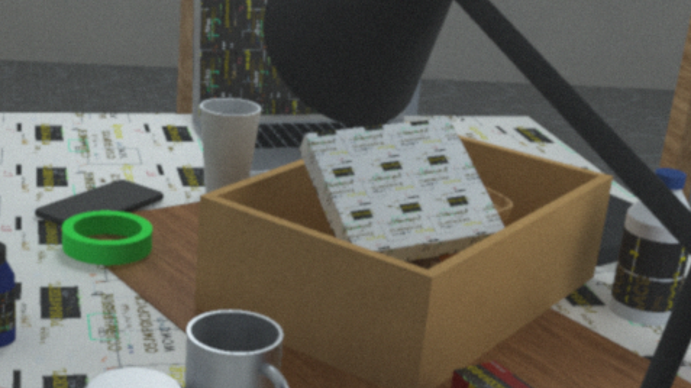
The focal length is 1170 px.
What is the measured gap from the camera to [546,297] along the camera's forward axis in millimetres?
1226

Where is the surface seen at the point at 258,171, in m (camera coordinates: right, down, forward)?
(-0.115, -0.030, 1.540)

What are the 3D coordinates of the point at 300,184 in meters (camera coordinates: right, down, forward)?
(-0.048, -0.010, 1.243)

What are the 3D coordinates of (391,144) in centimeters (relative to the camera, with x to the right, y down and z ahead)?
(4.6, -5.0, 118.2)

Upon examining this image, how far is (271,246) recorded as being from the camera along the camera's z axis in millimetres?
1084

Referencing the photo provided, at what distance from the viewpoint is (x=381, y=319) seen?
3.380 ft

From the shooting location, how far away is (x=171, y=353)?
1.07 m

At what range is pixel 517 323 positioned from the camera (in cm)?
118.0

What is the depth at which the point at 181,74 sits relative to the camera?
247.9cm

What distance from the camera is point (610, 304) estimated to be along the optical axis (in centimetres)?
125.9

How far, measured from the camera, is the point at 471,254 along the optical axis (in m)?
1.05

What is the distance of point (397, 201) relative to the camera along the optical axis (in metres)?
1.14

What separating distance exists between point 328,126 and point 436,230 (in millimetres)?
649

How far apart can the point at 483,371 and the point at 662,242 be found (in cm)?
29.2
